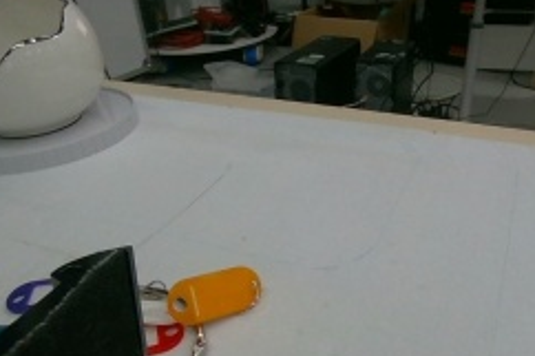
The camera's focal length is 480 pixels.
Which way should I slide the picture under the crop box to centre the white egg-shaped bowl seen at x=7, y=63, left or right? Right.
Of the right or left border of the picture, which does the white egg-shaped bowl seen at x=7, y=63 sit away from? Right.
